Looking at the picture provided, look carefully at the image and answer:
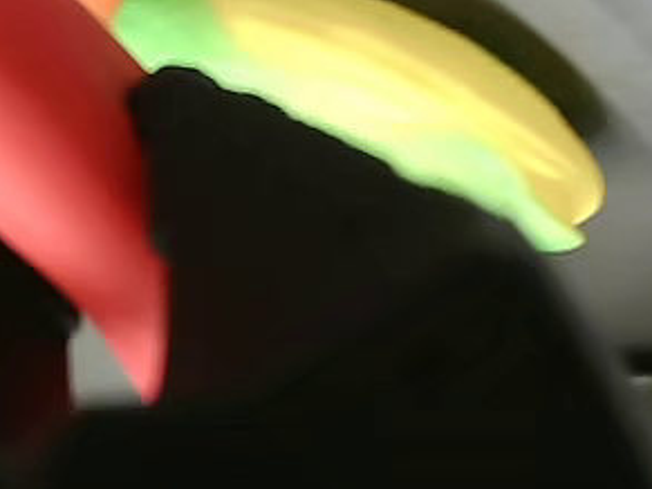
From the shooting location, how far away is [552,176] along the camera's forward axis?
20.2cm

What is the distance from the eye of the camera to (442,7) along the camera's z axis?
221mm

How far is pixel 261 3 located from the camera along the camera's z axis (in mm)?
191

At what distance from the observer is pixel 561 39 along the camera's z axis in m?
0.217

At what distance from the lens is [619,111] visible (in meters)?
0.227
